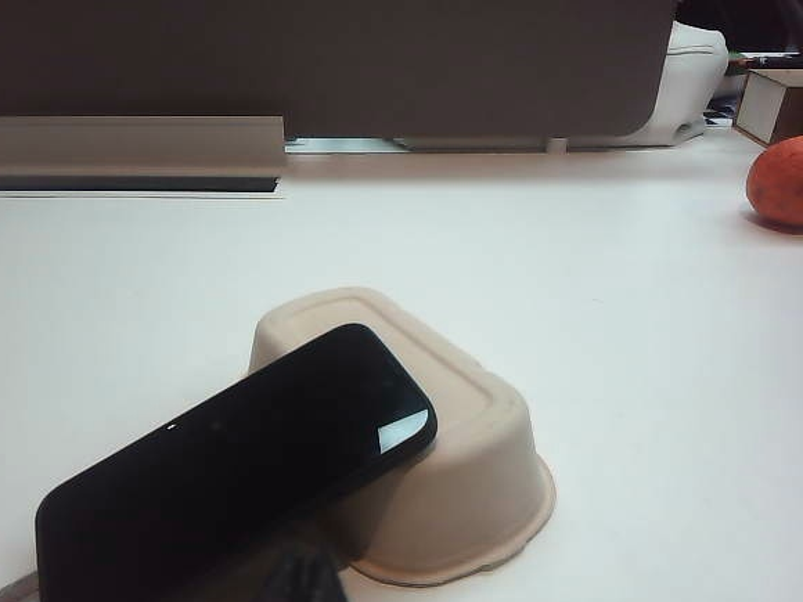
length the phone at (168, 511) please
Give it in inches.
The span of the phone at (168, 511) along its longest direction is 6.4 in.

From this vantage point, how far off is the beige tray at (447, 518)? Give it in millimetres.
The beige tray at (447, 518) sits 253 mm from the camera.

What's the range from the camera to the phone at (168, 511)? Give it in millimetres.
The depth of the phone at (168, 511) is 245 mm.

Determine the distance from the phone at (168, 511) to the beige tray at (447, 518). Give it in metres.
Taking depth into account, the phone at (168, 511) and the beige tray at (447, 518) are 0.110 m apart.

